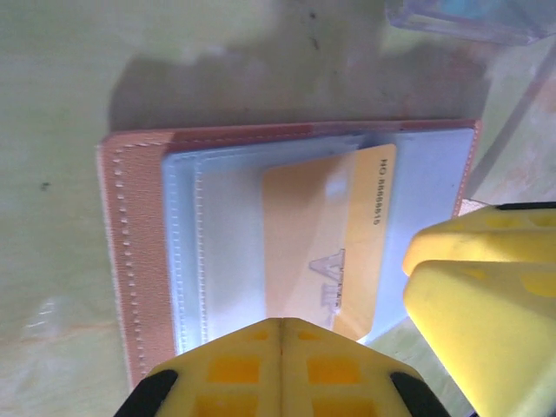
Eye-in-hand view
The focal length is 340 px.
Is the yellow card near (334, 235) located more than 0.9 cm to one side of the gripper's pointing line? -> yes
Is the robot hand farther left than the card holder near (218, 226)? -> no
